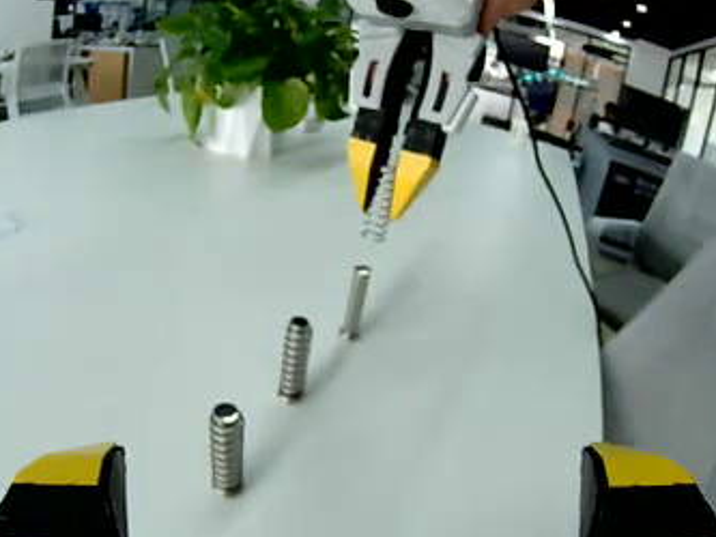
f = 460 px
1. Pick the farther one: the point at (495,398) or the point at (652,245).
The point at (652,245).
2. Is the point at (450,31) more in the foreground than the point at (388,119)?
Yes.
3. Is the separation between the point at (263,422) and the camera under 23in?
Yes.
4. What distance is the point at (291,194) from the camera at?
23.6in.
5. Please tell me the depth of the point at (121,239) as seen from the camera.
16.1in.
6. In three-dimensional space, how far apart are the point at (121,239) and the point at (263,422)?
10.4in.
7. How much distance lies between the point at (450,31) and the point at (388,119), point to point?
2.8in.
